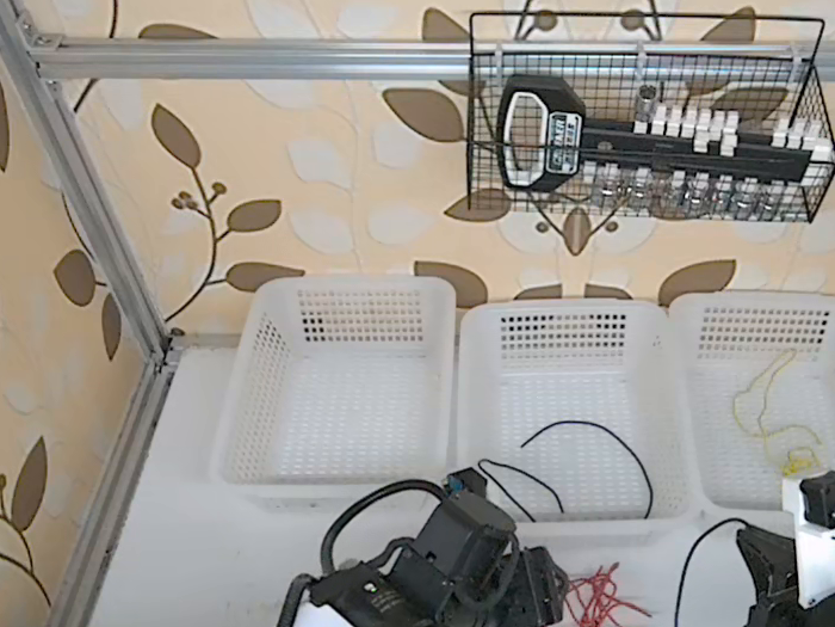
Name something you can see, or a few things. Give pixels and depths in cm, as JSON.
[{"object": "back black wire basket", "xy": [571, 116], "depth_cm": 83.4}, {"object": "black socket tool set", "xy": [546, 139], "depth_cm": 85.6}]
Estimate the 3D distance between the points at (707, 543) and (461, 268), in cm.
57.2
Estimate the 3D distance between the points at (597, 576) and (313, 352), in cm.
51.7
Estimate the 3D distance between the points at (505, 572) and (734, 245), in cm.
66.0
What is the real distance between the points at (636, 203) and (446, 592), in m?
0.47
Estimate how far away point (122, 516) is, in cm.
107.2
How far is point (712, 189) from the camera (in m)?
0.89
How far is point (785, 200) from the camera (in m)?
0.89
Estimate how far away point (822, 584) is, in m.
0.60
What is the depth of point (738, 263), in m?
1.16
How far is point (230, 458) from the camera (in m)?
1.00
